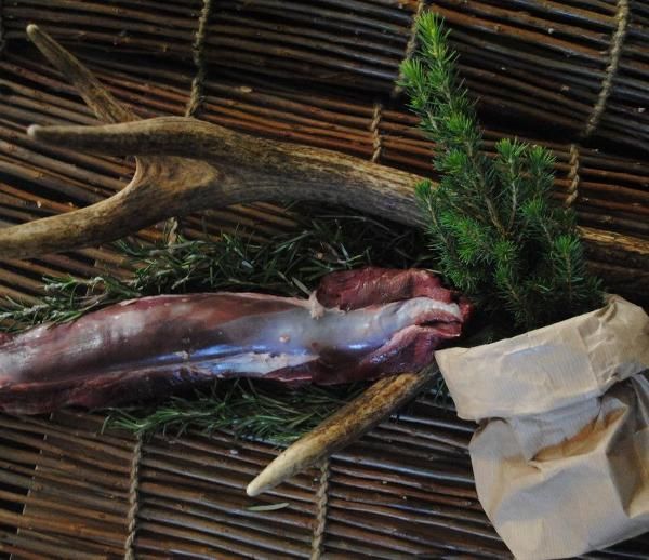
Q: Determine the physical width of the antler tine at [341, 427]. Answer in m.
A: 0.019 metres
